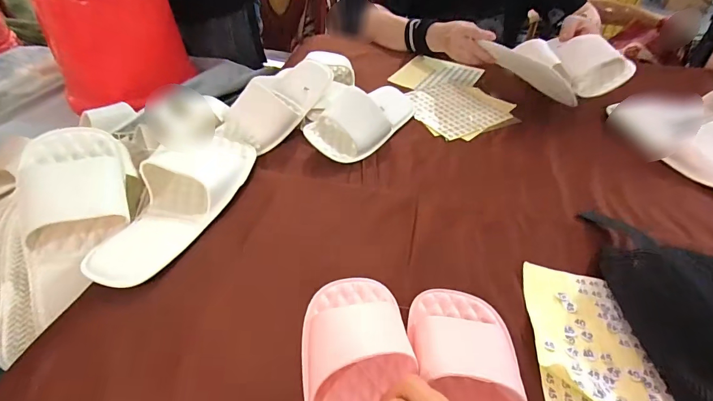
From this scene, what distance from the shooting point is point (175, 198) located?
20.79 inches

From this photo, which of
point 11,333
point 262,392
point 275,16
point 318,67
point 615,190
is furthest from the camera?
point 275,16

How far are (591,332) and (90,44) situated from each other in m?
1.037

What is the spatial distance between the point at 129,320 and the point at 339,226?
0.818ft

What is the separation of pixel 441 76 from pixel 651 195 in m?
0.448

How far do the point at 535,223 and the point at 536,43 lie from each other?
1.150 feet

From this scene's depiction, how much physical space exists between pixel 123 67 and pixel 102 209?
587 mm

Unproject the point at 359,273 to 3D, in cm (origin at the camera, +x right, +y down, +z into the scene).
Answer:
(0.3, 8.4, 45.3)

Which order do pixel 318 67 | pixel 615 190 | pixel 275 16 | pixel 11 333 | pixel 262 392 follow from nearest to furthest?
1. pixel 262 392
2. pixel 11 333
3. pixel 615 190
4. pixel 318 67
5. pixel 275 16

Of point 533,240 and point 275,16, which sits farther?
point 275,16

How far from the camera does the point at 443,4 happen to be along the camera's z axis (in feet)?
3.691

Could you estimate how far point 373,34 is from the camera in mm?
998

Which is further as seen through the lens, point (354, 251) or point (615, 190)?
point (615, 190)

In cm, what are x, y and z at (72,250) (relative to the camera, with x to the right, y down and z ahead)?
(-34.5, 6.0, 47.8)

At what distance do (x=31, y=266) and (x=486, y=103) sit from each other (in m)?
0.737

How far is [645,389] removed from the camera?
0.356 meters

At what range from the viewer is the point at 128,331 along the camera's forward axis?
15.12 inches

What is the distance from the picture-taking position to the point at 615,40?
131.1 centimetres

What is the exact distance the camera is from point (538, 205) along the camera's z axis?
540 mm

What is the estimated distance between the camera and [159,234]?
472 millimetres

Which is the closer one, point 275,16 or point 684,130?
point 684,130

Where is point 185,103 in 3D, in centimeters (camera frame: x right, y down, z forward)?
(-27.2, -15.5, 62.9)

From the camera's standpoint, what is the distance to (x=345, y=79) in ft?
2.527
